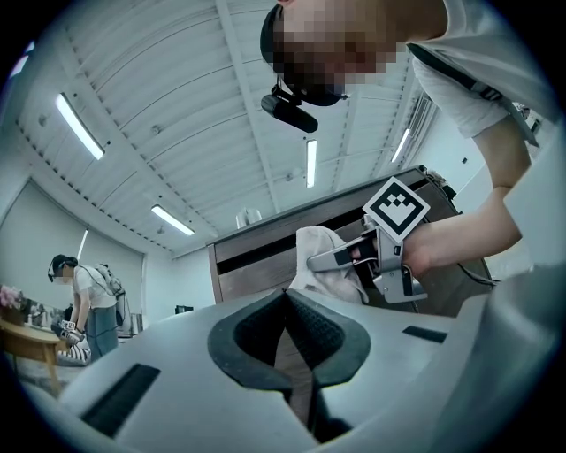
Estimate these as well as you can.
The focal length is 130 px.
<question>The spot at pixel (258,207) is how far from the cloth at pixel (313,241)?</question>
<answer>12.0ft.</answer>
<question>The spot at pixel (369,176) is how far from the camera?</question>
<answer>14.3ft.</answer>
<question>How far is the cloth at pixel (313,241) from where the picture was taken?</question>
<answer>0.8ft.</answer>
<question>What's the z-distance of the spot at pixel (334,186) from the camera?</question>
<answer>13.2ft.</answer>
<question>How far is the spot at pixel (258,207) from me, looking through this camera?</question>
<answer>12.4ft.</answer>
